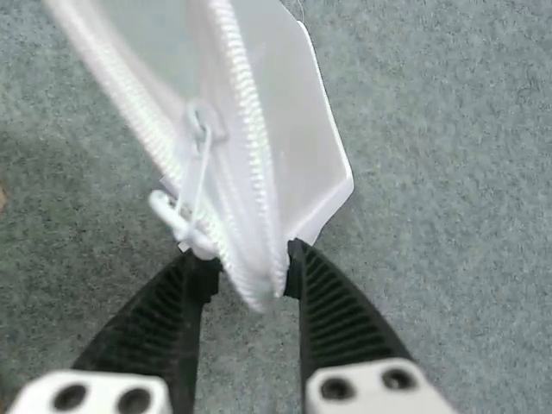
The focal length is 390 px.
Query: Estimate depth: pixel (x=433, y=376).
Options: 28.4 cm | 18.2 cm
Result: 28.4 cm
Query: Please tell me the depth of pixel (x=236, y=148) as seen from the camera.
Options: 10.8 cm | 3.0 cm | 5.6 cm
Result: 10.8 cm
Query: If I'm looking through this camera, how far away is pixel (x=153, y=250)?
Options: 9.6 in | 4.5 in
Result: 9.6 in
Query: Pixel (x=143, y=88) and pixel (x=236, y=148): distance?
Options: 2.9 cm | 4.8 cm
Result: 2.9 cm
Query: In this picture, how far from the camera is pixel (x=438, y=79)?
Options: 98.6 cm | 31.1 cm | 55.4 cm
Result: 31.1 cm
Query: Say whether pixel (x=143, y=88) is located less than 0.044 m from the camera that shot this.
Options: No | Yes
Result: No
